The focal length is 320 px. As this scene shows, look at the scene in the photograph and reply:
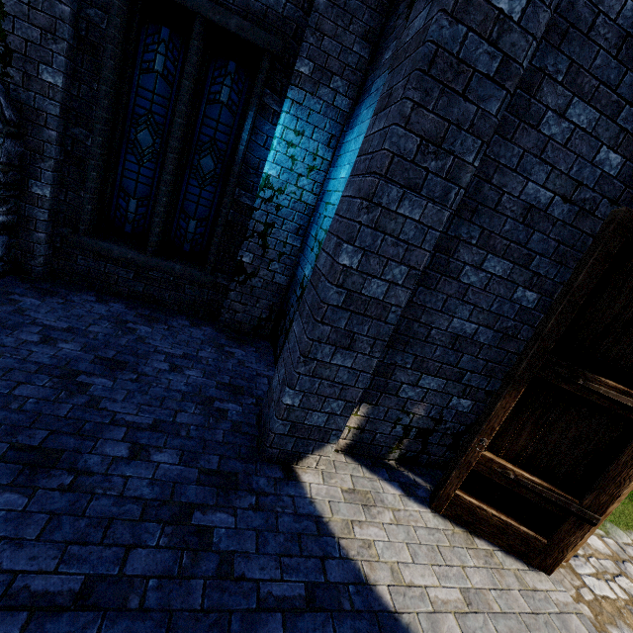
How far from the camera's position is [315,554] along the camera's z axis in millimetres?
2689

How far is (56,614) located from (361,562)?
216 centimetres

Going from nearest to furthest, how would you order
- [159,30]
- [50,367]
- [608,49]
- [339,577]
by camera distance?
[339,577]
[608,49]
[50,367]
[159,30]

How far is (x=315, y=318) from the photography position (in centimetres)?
293

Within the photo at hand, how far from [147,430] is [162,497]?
0.79m

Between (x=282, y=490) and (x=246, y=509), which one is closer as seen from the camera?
(x=246, y=509)

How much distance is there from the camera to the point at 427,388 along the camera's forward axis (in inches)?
151

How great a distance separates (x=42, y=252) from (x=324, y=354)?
16.4ft

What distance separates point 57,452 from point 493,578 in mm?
4207

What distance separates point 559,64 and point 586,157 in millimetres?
896

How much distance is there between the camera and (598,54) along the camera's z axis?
276cm

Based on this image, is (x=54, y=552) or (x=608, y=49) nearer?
(x=54, y=552)

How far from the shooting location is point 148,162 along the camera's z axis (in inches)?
209

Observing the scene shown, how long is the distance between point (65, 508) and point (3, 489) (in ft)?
1.50

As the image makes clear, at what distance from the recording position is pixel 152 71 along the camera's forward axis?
487cm

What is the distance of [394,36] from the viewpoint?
418 cm

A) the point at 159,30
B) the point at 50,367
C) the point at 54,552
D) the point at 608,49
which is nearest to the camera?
the point at 54,552

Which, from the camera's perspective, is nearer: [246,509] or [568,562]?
[246,509]

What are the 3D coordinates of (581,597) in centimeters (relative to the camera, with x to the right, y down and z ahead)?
(278, 296, 333)

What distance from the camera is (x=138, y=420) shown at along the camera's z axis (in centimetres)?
329

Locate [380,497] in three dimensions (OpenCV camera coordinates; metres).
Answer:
(0.72, 2.03, 3.56)

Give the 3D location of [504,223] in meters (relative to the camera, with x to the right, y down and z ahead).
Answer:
(1.90, -0.94, 3.20)

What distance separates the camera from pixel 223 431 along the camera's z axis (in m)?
3.58
